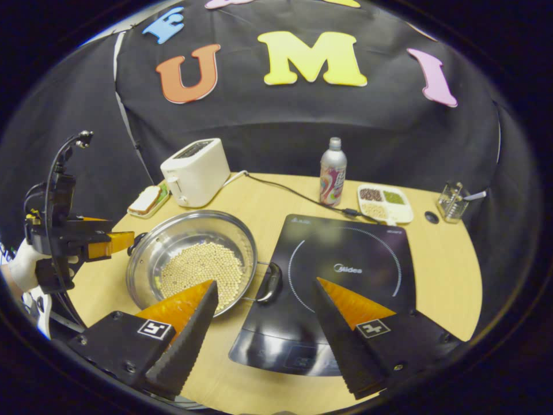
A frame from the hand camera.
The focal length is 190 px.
1. How far does the camera sit from point (389, 173)? Use centimeters. Tell me briefly.
The distance from the camera to point (389, 173) is 60.9 cm.
2. Need the closer of point (352, 95) and the induction cooktop at (351, 257) to the camera. Use a full sentence.
Comparing point (352, 95) and the induction cooktop at (351, 257), the smaller distance from the camera belongs to the induction cooktop at (351, 257).
3. So how far away from us is point (343, 193) in this picture? Use centimeters. Tell me briefly.
Looking through the camera, point (343, 193) is about 53.6 cm away.
4. For my depth test, please say which of point (398, 295) and point (270, 142) is the farther object. Use a full sentence.
When point (398, 295) and point (270, 142) are compared by camera distance, the farther is point (270, 142).
5. For this photo, is point (220, 275) or point (374, 123) closer to the camera? Use a full sentence.
In this photo, of point (220, 275) and point (374, 123), the one closer to the camera is point (220, 275).
